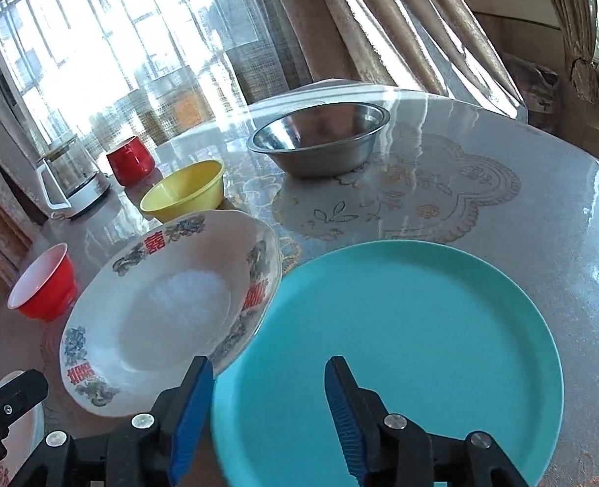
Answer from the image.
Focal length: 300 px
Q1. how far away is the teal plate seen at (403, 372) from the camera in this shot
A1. 14.5 cm

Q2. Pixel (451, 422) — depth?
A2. 11.5 cm

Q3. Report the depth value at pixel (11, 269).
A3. 79.5 cm

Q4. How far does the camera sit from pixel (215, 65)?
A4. 90.6 cm

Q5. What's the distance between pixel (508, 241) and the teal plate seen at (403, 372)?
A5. 14.2 cm

